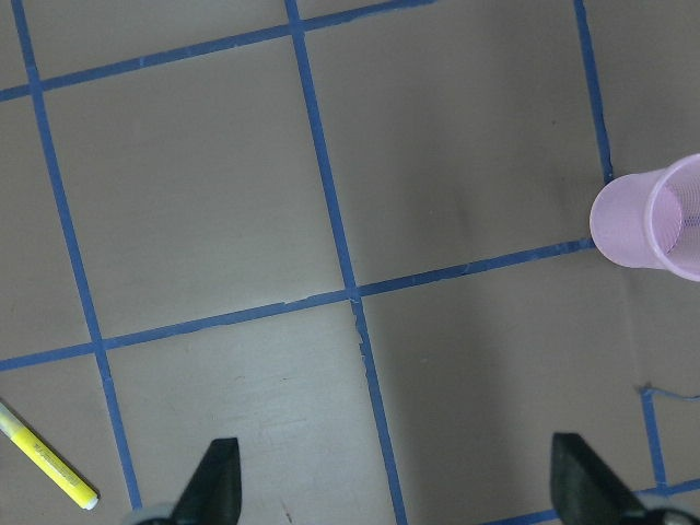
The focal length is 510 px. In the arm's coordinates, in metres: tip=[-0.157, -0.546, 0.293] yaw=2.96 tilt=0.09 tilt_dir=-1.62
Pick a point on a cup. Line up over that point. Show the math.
Cup: at (650, 218)
Spot straight below the gripper: (373, 320)
Error right in the picture ≈ 0.191 m
Error up in the picture ≈ 0.082 m
Picture right, in the arm's axes = (cos(yaw), sin(yaw)) = (cos(2.96), sin(2.96)) = (-0.984, 0.181)
Picture up, in the arm's axes = (-sin(yaw), cos(yaw)) = (-0.181, -0.984)
Move = error right × picture right + error up × picture up = 0.191 × (-0.984, 0.181) + 0.082 × (-0.181, -0.984) = (-0.203, -0.046) m
New position = tip + move = (-0.157, -0.546) + (-0.203, -0.046) = (-0.360, -0.592) m
Length of the move = √((-0.203)² + (-0.046)²) = 0.208 m
Lined up before the move (within 0.02 m)? 0.208 ≥ 0.02, so no
